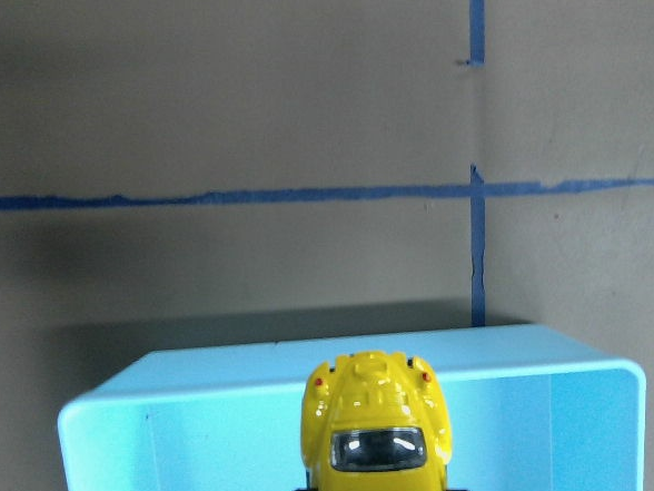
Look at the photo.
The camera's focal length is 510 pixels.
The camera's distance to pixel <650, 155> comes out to 367 mm.
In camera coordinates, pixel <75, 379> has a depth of 390 mm.
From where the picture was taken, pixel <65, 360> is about 388 mm away.
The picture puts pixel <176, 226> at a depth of 374 mm.
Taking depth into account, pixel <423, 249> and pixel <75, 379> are 277 mm apart.
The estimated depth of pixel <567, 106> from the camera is 363 mm.
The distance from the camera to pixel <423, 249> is 376 mm.
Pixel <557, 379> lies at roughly 374 mm from the camera.
